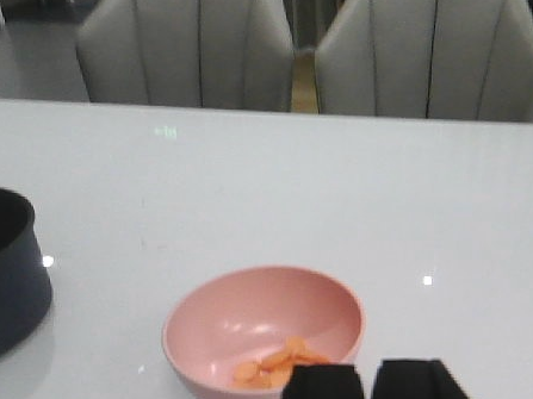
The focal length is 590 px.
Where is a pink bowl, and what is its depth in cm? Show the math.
Location: (240, 318)
Edge pixels: (186, 384), (337, 282)
Apparent span = sqrt((337 - 186)^2 + (384 - 282)^2) = 182 px
Actual span ≈ 13.1 cm
Distance from the camera = focal length * actual span / apparent span = 590 * 13.1 / 182 = 42.5 cm
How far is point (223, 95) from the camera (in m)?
1.374
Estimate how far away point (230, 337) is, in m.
0.440
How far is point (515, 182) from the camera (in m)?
0.720
